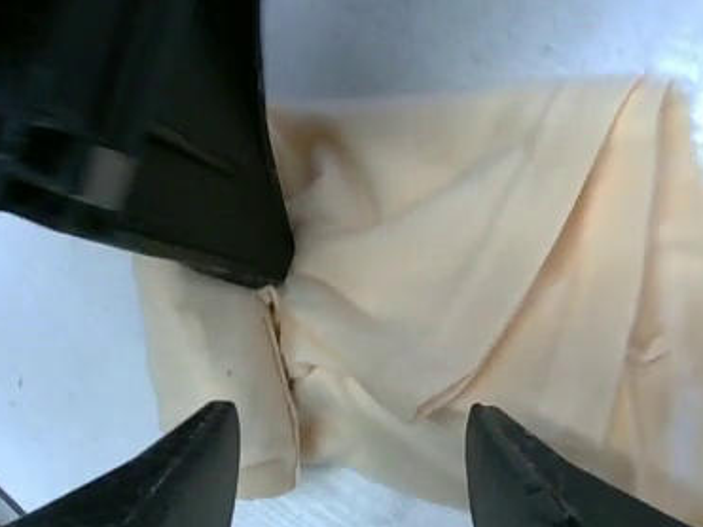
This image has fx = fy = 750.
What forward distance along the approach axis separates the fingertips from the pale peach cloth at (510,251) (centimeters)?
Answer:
approximately 5.1 cm
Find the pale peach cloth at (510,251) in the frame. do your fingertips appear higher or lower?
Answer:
lower
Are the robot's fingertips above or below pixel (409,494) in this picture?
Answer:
above
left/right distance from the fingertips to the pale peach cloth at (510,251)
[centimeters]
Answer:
right 4.3 cm
